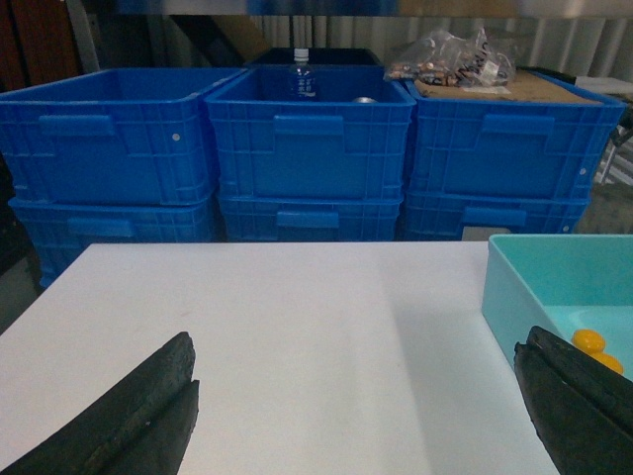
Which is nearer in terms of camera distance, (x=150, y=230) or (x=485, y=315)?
(x=485, y=315)

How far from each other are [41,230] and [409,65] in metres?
0.72

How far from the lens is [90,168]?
588 mm

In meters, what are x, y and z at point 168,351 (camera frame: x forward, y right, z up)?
(0.090, -0.036, -0.024)

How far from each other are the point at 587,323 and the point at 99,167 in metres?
0.68

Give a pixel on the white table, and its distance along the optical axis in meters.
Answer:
(298, 328), 0.464 meters

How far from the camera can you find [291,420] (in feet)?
1.17

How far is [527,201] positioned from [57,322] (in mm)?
705

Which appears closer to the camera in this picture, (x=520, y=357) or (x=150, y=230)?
(x=520, y=357)

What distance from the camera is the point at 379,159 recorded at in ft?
2.03

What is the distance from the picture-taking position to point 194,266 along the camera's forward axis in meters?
0.57

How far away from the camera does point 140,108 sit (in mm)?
537

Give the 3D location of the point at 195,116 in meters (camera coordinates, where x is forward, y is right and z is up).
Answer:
(0.574, -0.188, 0.189)

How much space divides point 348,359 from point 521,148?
450 millimetres

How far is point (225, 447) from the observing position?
0.33 m

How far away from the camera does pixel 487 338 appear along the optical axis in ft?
1.47

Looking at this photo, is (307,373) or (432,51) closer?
(307,373)

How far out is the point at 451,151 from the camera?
0.64 meters
